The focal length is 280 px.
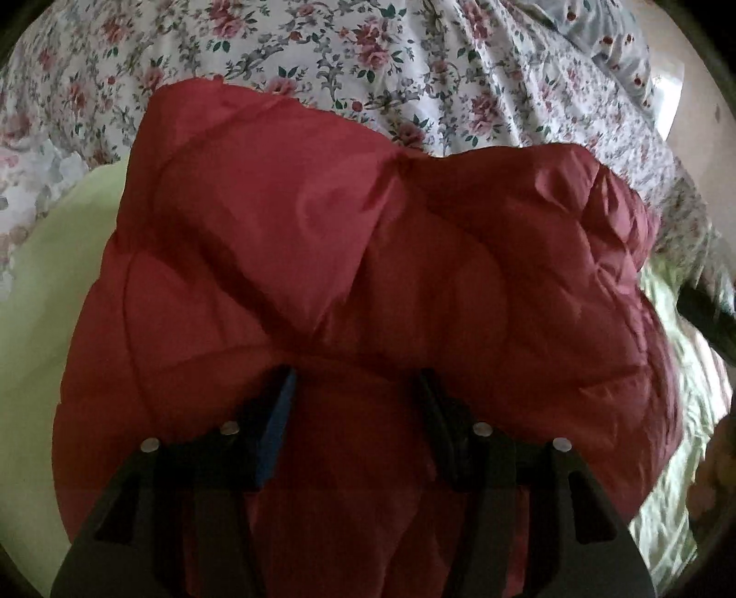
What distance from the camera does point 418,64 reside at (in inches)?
7.96

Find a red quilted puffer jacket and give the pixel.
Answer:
(350, 258)

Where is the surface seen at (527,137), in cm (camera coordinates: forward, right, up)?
(26.3, 21.7, 20.6)

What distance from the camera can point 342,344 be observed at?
123mm

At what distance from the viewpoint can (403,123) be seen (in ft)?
0.84

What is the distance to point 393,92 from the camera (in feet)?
0.74

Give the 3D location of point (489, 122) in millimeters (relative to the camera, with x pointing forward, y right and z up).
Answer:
(252, 155, 207)

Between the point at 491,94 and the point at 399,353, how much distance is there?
0.30 metres

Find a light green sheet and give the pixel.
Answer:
(51, 295)

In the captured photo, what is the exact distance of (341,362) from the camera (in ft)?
0.40

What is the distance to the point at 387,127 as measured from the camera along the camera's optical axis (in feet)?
0.86

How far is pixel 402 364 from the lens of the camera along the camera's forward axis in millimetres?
119

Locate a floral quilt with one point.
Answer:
[322, 51]

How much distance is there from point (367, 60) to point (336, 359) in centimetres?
26.7

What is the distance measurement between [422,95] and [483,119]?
3.15 inches

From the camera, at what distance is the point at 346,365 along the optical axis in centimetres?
12.2
